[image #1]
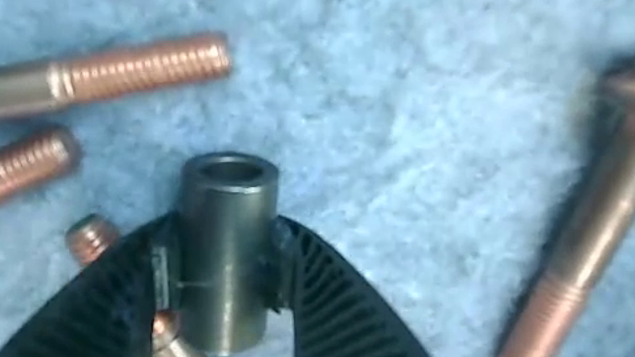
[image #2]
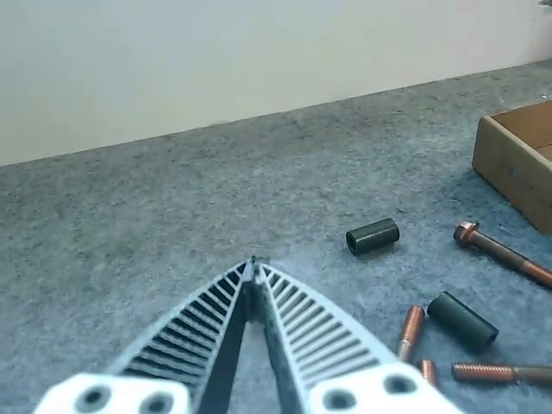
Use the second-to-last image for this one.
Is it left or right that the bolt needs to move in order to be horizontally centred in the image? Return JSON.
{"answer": "right"}
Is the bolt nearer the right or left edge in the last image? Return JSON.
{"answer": "right"}
